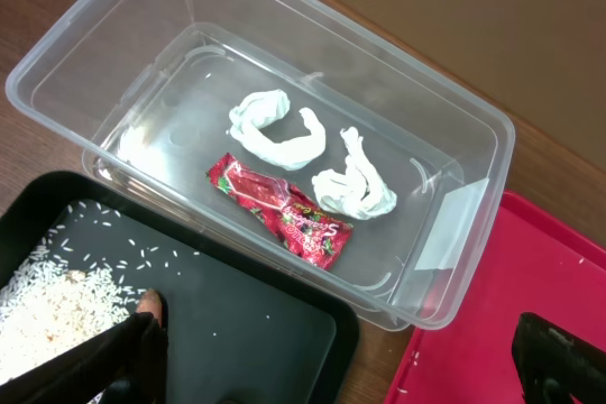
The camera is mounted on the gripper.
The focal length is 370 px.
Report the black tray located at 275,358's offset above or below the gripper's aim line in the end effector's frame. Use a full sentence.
In gripper coordinates, the vertical correction needed to align with the black tray located at 275,358 is 17.7 centimetres down.
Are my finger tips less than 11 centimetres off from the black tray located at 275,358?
no
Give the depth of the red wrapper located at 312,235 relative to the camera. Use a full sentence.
The z-distance from the camera to the red wrapper located at 312,235 is 32.2 centimetres.
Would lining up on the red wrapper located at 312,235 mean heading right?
no
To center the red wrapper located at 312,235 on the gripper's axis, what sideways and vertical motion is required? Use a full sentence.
In the gripper's own frame, pointing the fingers straight at the red wrapper located at 312,235 calls for a shift of 2.3 centimetres to the left and 9.5 centimetres down.
